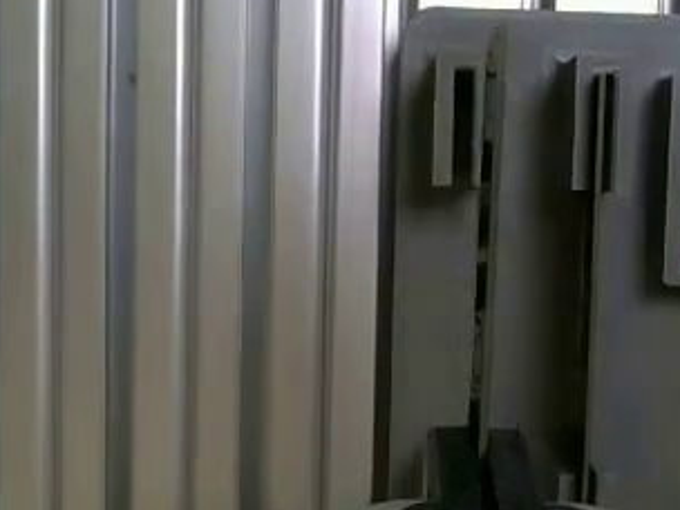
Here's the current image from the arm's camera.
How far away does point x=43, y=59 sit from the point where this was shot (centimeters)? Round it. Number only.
26

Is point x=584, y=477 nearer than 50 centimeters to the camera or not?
yes

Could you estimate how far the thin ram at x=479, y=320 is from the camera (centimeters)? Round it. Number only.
25

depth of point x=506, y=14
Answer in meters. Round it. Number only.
0.24

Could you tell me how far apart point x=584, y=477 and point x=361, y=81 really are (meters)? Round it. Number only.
0.13

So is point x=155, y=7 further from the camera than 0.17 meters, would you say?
yes

